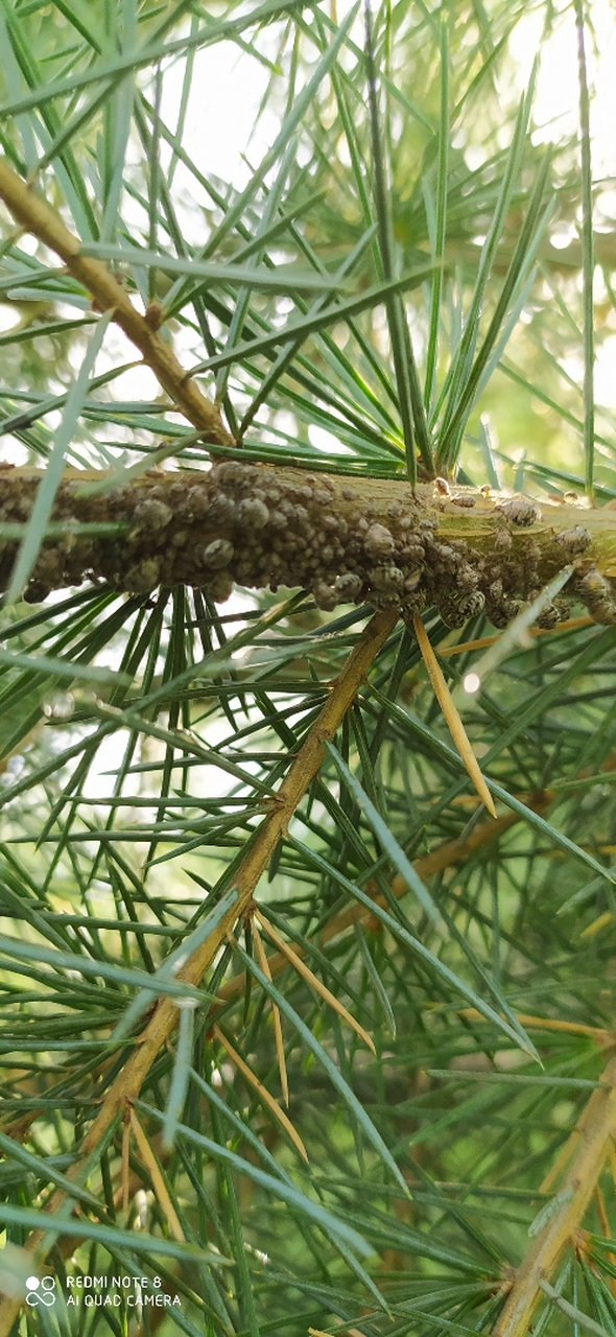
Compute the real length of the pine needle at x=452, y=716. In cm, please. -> Measured end to end, the pine needle at x=452, y=716 is approximately 2.4 centimetres.
